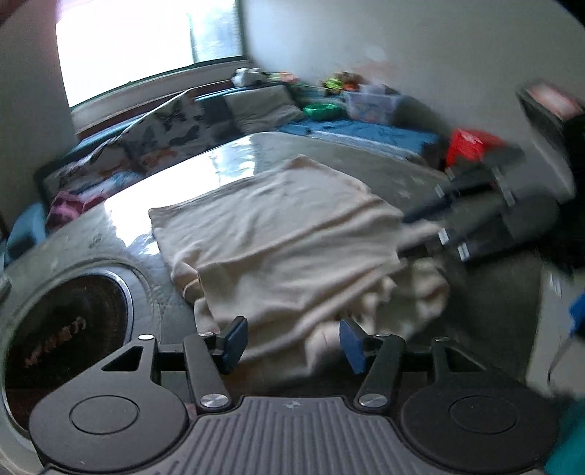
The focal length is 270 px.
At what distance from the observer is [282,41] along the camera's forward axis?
2.104m

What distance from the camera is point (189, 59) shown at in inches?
83.28

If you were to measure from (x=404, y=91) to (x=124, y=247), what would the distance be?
2.187 metres

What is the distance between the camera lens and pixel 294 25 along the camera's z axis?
1.890 m

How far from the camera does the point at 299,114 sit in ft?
6.640

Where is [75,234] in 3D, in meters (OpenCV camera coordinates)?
(-0.400, -0.044, 0.385)

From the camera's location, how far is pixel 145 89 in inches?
73.91

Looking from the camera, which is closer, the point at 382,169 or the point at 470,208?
the point at 470,208

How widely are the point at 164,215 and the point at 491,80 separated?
81.77 inches

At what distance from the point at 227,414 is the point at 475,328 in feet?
0.709

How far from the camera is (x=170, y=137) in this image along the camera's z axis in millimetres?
1576

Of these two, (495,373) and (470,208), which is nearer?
(495,373)

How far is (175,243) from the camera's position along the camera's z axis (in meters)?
0.308

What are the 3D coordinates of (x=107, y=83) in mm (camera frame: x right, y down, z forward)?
(-1703, -1619, 1676)

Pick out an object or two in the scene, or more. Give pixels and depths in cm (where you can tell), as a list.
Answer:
- red stool [468, 144]: 115.1 cm
- cream garment [278, 238]

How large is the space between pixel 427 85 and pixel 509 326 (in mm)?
2080

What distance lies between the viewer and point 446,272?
0.240 m

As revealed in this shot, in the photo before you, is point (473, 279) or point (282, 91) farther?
point (282, 91)
